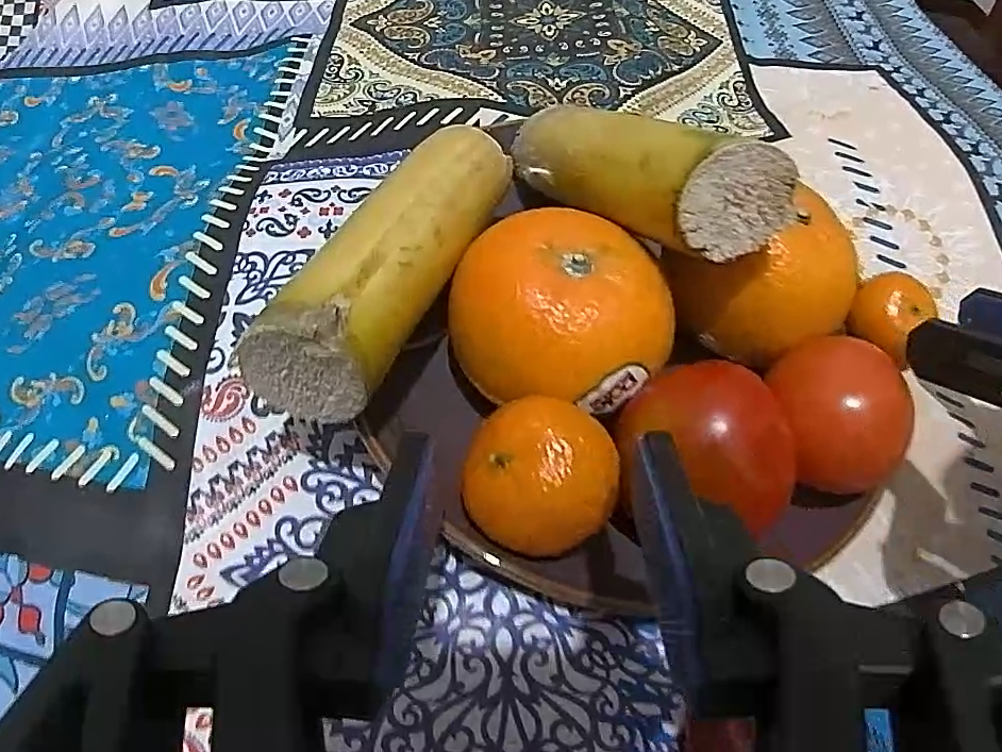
Would it be a mistake to describe the tiny mandarin at [892, 315] as being to the left of the red tomato at [712, 440] in this photo?
A. no
B. yes
B.

Scanning the photo from the right edge inward, does the red tomato at [712, 440] show up later than the small mandarin at [538, 474]?
A. yes
B. no
B.

Going by the picture, should the tiny mandarin at [892, 315] be shifted right or left to make it more off-centre?
A. left
B. right
B.

If the items were listed from top to bottom as they appear in the image, would the tiny mandarin at [892, 315] come before the red tomato at [712, 440]?
A. no
B. yes
B.

